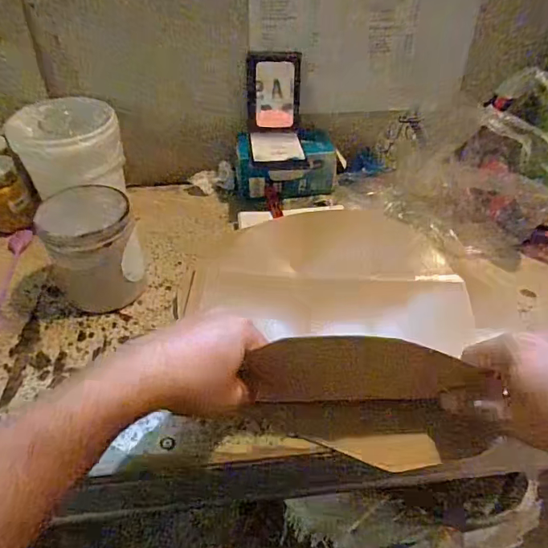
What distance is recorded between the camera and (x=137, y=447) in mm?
382

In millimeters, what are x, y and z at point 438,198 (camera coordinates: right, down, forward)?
(224, -103, 621)

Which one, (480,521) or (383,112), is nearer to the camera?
(480,521)

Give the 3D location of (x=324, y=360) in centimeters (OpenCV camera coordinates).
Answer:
(4.5, 7.7, 40.6)

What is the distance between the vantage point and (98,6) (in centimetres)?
56.2

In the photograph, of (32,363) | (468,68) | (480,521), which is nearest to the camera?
(32,363)

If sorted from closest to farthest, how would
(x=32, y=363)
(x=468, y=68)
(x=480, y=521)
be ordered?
1. (x=32, y=363)
2. (x=480, y=521)
3. (x=468, y=68)

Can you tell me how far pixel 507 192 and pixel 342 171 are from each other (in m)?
0.212

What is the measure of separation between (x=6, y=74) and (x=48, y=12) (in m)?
0.097

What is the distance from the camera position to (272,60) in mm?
598

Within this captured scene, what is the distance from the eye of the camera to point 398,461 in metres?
0.368

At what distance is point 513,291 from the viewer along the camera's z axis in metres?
0.507

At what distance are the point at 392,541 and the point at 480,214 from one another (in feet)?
1.395

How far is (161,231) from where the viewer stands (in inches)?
23.43

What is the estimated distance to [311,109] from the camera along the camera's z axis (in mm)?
629

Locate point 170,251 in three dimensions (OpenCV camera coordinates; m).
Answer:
(-0.129, -0.029, 0.565)

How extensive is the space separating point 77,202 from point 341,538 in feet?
1.603

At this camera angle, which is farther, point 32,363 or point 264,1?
point 264,1

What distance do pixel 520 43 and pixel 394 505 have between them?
60.5cm

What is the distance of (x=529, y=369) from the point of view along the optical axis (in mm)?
301

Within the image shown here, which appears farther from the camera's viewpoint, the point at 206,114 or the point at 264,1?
the point at 206,114

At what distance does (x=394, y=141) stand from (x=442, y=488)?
469mm

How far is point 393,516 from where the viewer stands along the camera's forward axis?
1.880 ft
